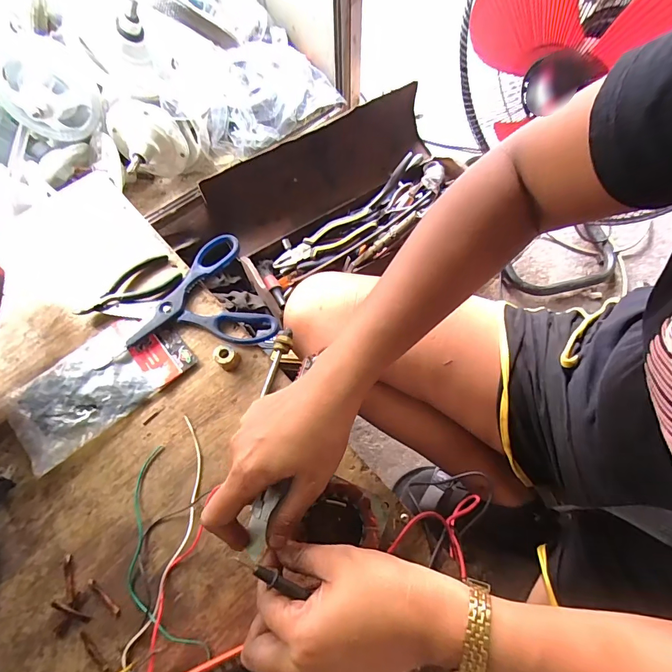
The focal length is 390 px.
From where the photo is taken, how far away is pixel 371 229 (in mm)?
701

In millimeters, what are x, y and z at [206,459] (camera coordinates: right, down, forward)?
(-123, 117, 370)

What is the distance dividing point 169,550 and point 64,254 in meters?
0.404

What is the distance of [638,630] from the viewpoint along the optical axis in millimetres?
229

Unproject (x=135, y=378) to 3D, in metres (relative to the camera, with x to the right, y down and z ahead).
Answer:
(-0.205, 0.044, 0.401)

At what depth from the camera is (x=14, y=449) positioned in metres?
0.376

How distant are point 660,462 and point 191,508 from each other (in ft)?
1.315

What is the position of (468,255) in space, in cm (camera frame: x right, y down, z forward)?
(9.8, -6.0, 28.8)

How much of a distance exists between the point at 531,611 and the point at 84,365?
17.23 inches

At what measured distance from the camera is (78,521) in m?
0.352

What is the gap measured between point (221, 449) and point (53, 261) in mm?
361

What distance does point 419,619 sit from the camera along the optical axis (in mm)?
227

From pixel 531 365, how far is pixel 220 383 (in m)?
0.335

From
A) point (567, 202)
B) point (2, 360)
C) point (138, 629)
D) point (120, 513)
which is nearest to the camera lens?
point (567, 202)

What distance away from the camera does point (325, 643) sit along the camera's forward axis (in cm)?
22.3

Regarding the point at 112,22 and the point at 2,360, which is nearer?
the point at 2,360

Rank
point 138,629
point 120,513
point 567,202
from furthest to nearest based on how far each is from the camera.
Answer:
point 120,513, point 138,629, point 567,202

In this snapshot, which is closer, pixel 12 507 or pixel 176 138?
pixel 12 507

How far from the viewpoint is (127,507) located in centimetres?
35.5

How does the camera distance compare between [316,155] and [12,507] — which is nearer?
[12,507]

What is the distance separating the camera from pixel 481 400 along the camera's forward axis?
0.447m

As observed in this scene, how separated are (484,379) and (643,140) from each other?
0.273 meters

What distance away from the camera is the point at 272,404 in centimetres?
29.1
